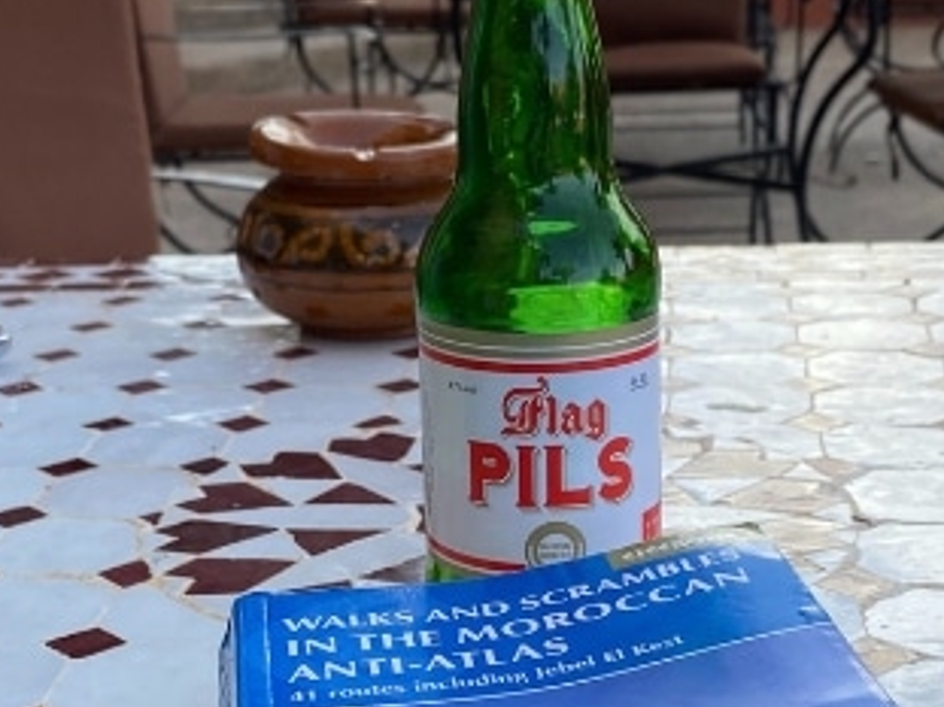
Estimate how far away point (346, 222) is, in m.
1.355
